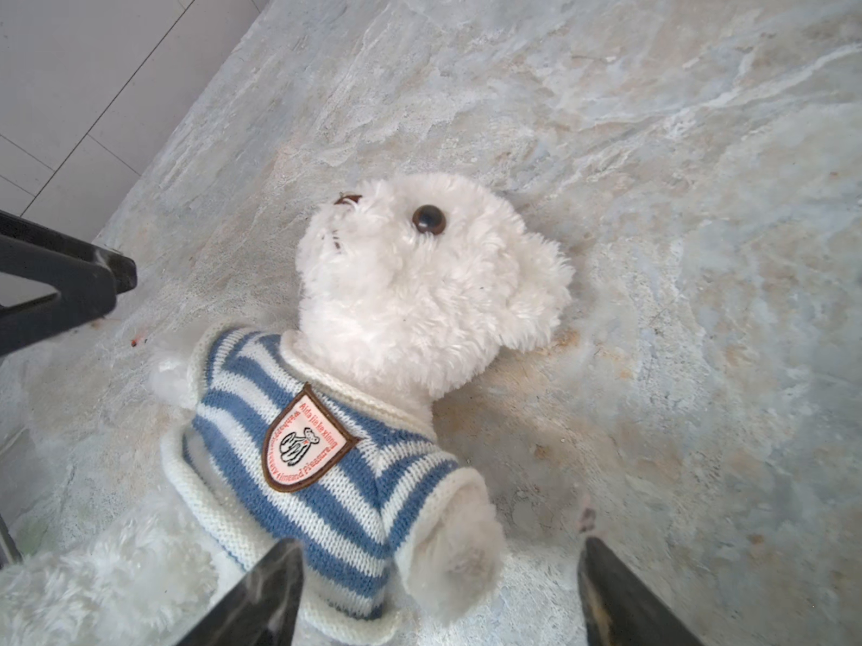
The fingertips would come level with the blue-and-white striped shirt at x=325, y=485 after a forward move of 5 cm.
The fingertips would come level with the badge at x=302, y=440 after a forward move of 6 cm.
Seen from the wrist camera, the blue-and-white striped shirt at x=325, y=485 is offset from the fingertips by 4 cm left.
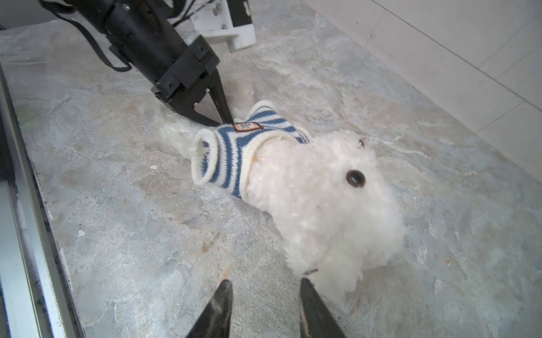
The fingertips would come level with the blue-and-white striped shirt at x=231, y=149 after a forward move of 11 cm.
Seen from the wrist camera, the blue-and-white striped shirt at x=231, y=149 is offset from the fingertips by 3 cm left.
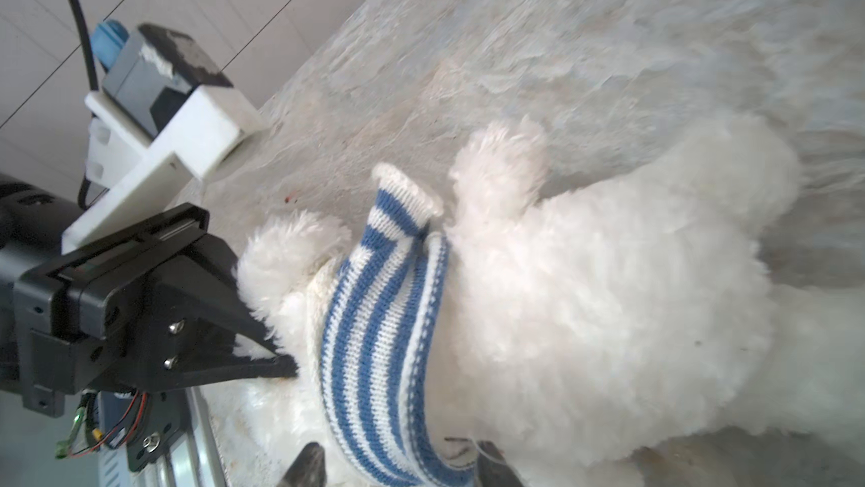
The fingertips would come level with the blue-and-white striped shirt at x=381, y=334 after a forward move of 5 cm.
